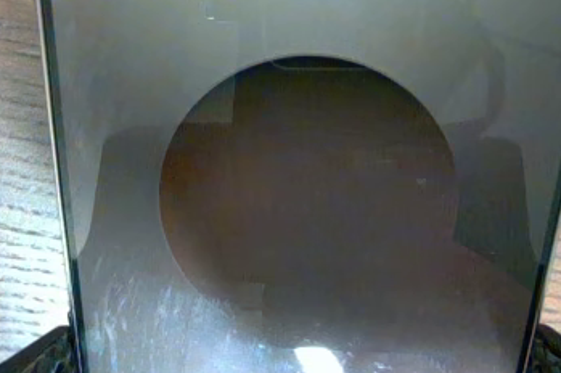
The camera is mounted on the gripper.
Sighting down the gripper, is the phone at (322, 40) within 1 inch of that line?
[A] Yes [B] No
B
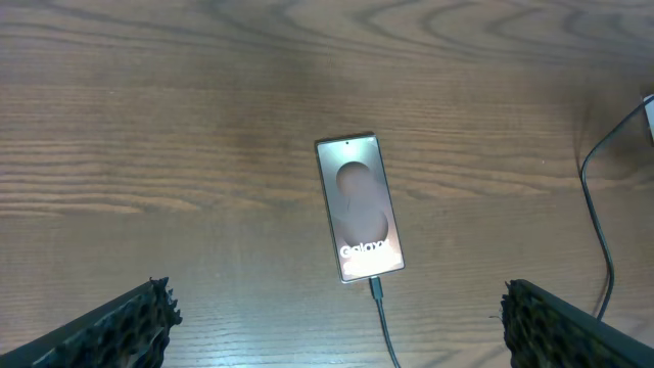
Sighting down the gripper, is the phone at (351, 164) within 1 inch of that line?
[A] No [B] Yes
A
